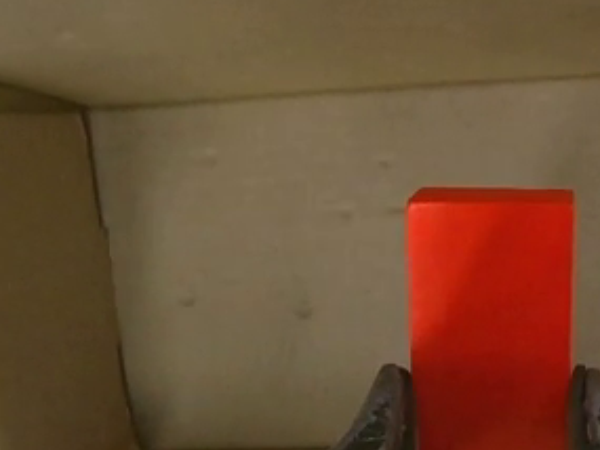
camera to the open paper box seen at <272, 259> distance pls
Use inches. Close to 9.2 in.
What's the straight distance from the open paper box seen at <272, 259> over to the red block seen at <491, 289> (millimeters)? That's roughly 108 mm.
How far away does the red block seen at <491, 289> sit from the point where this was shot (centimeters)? That's 13.0 cm.
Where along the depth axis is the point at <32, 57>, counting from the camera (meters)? About 0.193 m from the camera.
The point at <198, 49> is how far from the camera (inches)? The point at <198, 49> sits about 7.5 in away.
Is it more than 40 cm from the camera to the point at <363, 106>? No
